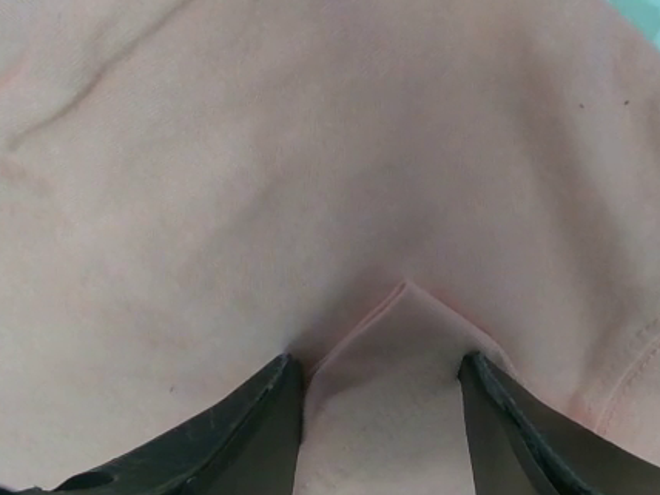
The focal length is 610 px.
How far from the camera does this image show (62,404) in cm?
16.1

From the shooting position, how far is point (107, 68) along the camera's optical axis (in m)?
0.132

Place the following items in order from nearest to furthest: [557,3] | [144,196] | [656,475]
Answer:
[656,475] → [557,3] → [144,196]

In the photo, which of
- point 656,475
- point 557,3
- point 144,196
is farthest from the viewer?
point 144,196

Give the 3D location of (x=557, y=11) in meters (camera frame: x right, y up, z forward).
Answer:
(0.045, 0.047, 0.120)

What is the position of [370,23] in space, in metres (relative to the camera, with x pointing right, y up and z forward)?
(0.008, 0.045, 0.125)

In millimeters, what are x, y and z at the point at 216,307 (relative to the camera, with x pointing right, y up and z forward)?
(-26, -14, 145)

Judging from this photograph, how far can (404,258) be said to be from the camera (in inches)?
5.39

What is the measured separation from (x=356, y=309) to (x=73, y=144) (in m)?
0.072

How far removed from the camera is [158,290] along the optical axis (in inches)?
5.74

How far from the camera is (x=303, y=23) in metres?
0.126

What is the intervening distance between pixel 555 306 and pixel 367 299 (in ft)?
0.143

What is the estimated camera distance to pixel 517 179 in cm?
13.0

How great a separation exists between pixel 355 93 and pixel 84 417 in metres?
0.108

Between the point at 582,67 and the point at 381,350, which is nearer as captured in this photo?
the point at 582,67

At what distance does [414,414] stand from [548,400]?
33 millimetres

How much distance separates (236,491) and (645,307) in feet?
0.324

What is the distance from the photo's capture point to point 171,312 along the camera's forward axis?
0.147 metres

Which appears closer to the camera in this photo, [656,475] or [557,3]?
[656,475]

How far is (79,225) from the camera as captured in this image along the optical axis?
14.4cm

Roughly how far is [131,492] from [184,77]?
90mm

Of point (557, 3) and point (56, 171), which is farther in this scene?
point (56, 171)

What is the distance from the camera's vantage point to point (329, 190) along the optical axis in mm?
134
